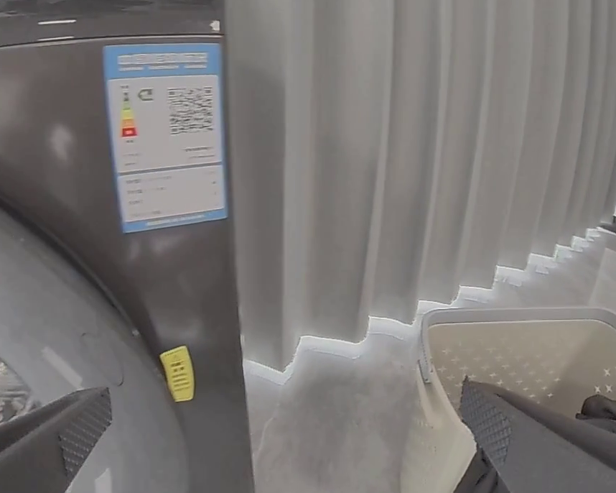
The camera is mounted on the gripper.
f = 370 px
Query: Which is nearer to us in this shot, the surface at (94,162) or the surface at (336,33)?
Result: surface at (94,162)
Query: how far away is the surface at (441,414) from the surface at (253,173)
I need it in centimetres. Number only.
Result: 53.3
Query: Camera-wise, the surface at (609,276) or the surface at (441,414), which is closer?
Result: surface at (441,414)
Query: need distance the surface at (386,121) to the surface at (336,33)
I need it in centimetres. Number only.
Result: 21.8
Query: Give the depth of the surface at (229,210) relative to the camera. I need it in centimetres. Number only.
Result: 23.9
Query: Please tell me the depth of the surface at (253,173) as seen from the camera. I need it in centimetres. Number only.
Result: 72.7
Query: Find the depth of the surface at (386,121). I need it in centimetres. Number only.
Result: 77.4
